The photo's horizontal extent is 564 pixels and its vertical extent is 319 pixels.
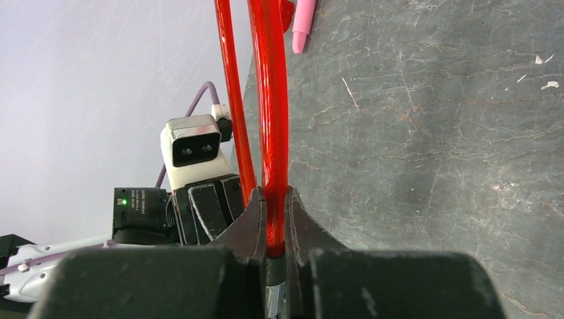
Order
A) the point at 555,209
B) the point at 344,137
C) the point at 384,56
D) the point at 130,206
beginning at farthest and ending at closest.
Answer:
1. the point at 344,137
2. the point at 384,56
3. the point at 130,206
4. the point at 555,209

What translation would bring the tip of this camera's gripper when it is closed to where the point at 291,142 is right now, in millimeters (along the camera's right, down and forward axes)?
(22, -51, 397)

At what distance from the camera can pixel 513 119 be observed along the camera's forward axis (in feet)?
0.848

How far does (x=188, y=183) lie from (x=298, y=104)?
0.327m

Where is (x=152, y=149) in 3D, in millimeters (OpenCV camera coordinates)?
(-328, -28, 733)

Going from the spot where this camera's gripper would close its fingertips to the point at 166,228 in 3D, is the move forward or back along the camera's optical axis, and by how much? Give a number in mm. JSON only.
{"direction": "forward", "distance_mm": 164}

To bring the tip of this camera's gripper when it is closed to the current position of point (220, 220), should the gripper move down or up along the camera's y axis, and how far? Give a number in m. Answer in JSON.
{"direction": "down", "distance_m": 0.033}

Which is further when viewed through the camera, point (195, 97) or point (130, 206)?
point (195, 97)

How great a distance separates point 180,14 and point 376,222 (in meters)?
0.633

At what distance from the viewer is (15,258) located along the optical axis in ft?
1.159

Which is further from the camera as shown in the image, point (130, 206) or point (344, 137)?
point (344, 137)

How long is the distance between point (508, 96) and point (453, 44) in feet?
0.274

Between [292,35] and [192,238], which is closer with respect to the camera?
[192,238]

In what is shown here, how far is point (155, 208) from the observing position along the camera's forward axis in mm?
308

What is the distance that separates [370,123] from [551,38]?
0.193m

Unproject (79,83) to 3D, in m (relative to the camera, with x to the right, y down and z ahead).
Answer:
(-0.435, -0.167, 0.615)

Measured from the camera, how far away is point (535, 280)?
23.8cm

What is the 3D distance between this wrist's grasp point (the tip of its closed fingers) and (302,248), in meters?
0.077

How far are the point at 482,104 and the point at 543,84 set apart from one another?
4.6cm

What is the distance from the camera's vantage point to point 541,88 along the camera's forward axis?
9.65 inches

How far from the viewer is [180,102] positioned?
73.2 cm

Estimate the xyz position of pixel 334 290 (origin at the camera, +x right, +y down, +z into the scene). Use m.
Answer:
(0.006, 0.014, 0.031)

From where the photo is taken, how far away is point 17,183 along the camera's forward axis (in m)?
0.613

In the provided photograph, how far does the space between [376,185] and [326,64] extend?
22.6 cm

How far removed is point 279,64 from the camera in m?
0.118

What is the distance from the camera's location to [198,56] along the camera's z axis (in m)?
0.721

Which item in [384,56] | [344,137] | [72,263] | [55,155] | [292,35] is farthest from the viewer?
[55,155]
